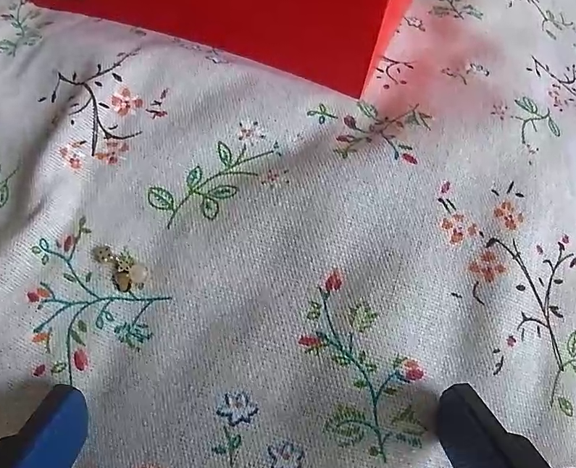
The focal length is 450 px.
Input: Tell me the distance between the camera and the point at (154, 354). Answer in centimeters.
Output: 11.3
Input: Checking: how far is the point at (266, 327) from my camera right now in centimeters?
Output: 11.8
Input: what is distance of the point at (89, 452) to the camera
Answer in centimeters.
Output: 9.6
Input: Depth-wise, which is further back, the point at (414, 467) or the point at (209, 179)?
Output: point at (209, 179)
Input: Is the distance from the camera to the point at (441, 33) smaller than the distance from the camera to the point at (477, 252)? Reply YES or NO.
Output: NO
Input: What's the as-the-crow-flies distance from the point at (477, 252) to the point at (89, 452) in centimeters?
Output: 12.4
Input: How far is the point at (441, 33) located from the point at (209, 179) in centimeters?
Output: 13.5
